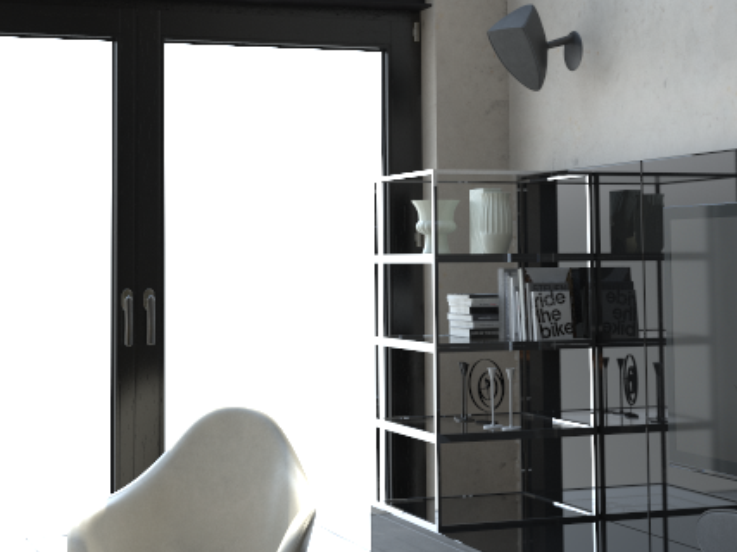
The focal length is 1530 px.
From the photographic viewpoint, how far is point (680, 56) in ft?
15.7

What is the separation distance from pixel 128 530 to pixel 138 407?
2.79ft

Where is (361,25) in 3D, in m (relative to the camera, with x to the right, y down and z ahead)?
(-0.03, -0.98, 5.88)

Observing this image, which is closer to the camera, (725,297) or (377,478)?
(725,297)

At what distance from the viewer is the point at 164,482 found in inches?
196

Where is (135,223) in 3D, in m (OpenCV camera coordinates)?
(-0.85, -0.19, 5.58)

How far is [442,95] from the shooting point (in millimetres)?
5862

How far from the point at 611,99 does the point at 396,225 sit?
111 centimetres

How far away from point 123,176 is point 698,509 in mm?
2347

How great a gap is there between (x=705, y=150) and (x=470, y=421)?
1310mm

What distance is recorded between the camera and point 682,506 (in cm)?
469

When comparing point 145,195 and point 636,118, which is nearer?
point 636,118

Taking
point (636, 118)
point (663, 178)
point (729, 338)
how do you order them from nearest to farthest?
1. point (729, 338)
2. point (663, 178)
3. point (636, 118)

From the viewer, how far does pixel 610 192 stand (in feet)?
16.6

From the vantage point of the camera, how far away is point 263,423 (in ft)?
16.5

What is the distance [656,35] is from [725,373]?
3.95ft

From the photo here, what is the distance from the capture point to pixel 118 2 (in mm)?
5557

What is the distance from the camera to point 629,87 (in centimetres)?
509

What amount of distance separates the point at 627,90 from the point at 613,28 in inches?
9.4

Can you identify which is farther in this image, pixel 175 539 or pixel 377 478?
pixel 377 478

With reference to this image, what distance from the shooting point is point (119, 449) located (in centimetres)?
557

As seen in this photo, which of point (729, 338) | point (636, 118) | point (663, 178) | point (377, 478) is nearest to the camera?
point (729, 338)

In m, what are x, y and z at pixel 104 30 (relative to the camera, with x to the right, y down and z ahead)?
(-0.97, -0.90, 5.53)
